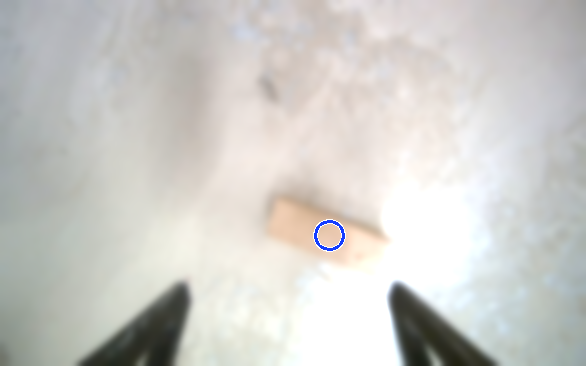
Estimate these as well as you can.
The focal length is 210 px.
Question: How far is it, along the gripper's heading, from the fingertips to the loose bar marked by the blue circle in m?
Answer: 0.040 metres.

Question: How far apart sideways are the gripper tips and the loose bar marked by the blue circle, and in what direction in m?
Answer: 0.026 metres right.

